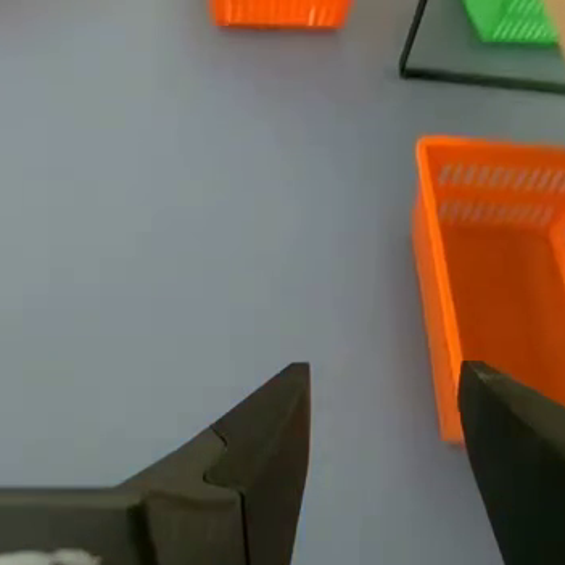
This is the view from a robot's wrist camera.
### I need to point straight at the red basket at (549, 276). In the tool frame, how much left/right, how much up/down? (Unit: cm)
Right by 11 cm, down by 4 cm

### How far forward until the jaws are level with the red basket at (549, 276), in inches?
8 in

